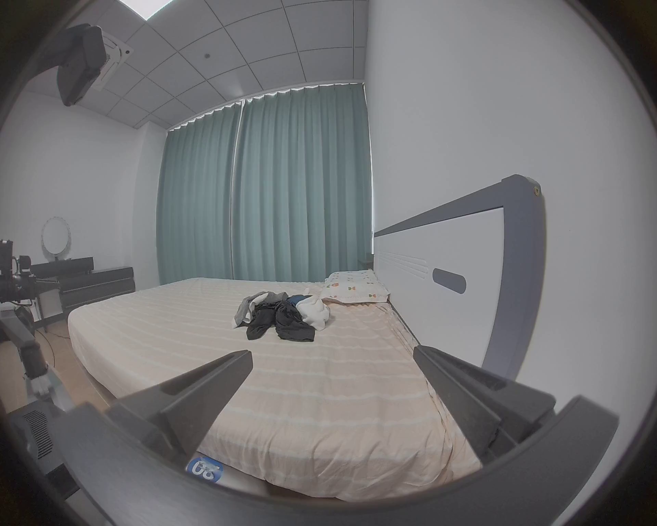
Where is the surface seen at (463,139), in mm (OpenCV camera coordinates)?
(287, -262, 269)

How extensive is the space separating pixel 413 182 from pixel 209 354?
97.5cm

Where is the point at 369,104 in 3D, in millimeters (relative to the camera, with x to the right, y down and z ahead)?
(467, -1780, 1546)

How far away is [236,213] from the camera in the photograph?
2.03m

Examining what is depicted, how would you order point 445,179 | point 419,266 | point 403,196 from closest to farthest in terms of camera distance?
point 445,179 < point 419,266 < point 403,196

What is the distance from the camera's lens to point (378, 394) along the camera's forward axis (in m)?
0.36

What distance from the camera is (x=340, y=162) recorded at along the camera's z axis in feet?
6.09

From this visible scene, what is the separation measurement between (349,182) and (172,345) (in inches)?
79.26

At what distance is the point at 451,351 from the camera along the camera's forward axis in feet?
1.09

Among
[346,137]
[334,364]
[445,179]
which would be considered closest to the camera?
[445,179]

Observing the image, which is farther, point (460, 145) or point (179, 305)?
point (179, 305)

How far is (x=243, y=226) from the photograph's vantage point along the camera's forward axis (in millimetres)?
2046

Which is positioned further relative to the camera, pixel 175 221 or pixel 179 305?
pixel 175 221

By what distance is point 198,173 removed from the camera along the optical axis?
2.02m

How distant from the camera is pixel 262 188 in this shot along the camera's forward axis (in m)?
1.97

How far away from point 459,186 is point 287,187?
6.308 ft

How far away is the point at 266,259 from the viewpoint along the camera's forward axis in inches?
81.15

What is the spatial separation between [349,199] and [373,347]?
166.0cm

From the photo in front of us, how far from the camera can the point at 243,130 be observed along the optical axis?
6.226ft

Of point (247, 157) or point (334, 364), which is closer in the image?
point (334, 364)

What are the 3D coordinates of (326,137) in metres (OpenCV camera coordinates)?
(-0.009, -1.479, 1.831)

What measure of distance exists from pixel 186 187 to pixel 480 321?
3.23 meters

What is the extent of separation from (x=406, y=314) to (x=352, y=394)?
0.41 metres
